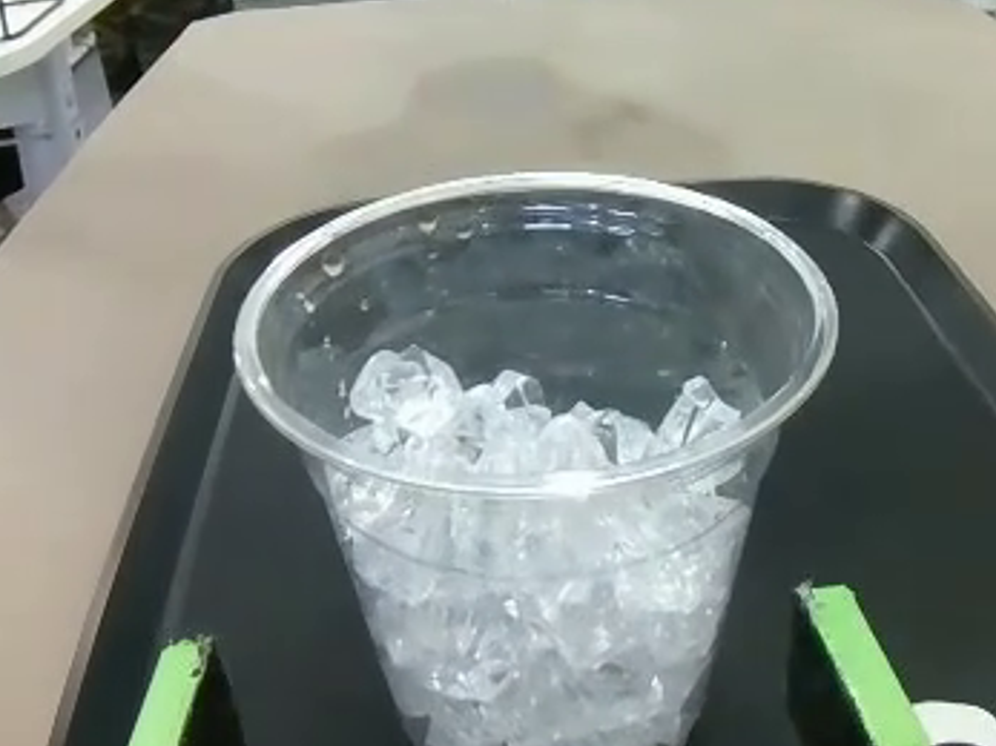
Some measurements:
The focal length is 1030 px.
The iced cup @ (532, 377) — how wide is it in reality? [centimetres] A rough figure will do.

I'd estimate 8 cm.

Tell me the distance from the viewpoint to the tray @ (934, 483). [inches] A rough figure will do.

It's about 11 in away.

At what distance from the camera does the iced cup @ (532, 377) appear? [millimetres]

About 199 mm.

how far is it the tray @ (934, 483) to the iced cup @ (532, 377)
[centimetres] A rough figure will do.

They're about 14 cm apart.

